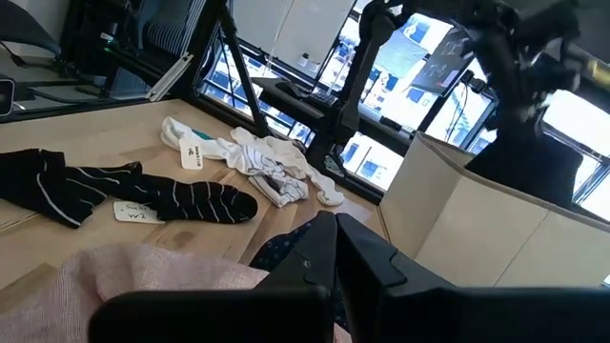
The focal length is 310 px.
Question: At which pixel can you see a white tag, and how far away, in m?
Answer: (132, 211), 0.332 m

